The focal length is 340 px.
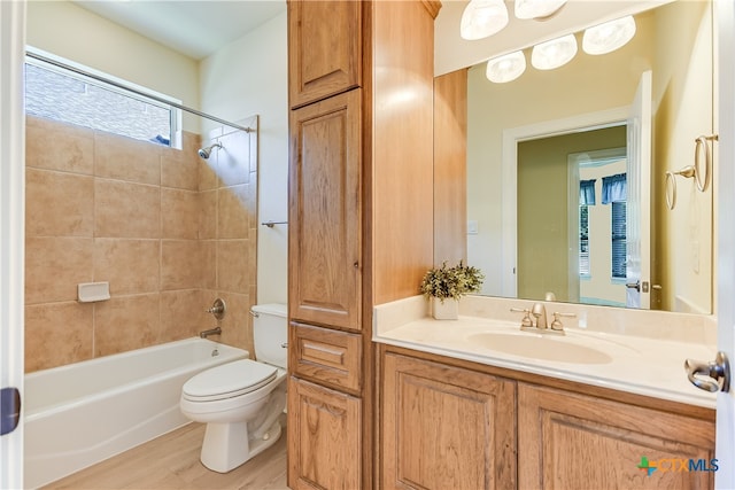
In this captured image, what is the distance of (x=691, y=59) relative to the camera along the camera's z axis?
46.3 inches

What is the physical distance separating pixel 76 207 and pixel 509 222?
8.84ft

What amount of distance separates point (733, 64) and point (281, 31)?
2.47 metres

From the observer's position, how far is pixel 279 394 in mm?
2131

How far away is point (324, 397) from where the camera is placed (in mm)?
1430

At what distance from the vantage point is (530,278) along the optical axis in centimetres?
156

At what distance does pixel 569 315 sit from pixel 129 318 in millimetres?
2819

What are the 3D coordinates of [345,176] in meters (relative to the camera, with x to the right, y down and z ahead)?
(-0.09, -0.28, 1.35)

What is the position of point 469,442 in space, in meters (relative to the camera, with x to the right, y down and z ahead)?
(0.33, 0.64, 1.10)

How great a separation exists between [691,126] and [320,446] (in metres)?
1.85

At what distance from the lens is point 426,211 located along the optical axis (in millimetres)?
1651

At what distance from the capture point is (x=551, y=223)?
5.07 ft

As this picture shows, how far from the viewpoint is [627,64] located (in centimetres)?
134

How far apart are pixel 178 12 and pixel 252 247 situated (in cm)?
168

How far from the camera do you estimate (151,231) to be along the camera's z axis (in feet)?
8.55

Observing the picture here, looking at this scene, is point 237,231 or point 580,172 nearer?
point 580,172

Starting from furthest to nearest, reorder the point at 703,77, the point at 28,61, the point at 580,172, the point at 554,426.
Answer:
1. the point at 28,61
2. the point at 580,172
3. the point at 703,77
4. the point at 554,426

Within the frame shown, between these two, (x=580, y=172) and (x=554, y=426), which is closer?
(x=554, y=426)

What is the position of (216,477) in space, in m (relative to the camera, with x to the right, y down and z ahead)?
(-0.76, 1.17, 1.70)

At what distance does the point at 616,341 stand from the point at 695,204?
540mm

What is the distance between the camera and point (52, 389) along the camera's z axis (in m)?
2.10

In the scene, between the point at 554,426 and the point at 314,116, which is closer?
the point at 554,426

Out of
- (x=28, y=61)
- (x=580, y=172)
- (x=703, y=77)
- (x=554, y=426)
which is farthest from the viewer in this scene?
(x=28, y=61)
